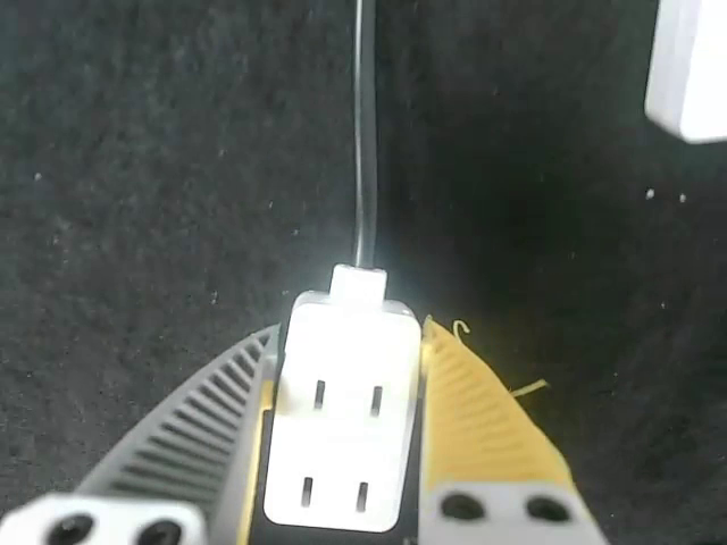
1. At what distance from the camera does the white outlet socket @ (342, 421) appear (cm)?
12.2 centimetres.
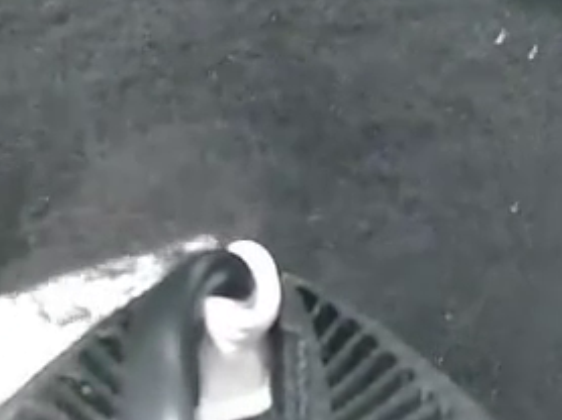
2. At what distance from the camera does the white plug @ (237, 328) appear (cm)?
12.9 centimetres.
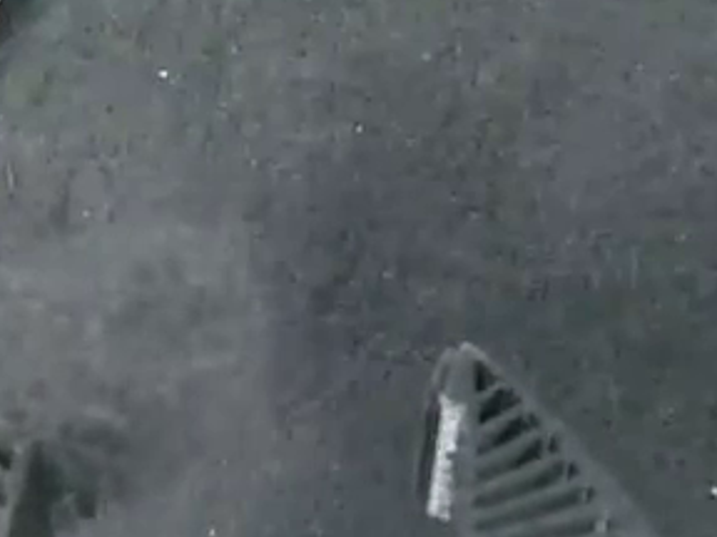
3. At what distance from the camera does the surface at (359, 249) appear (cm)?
16.0 centimetres.
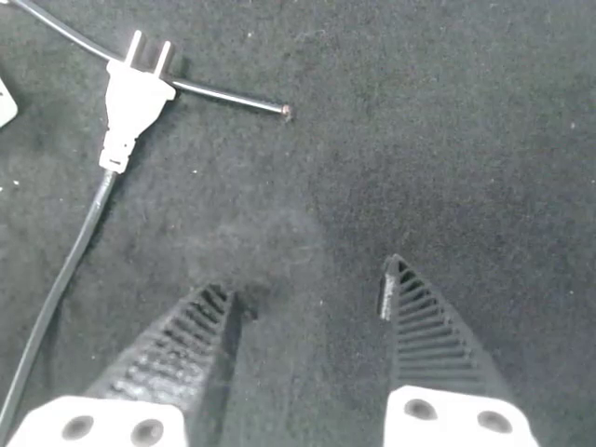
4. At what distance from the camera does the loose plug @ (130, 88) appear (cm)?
16.1 centimetres.
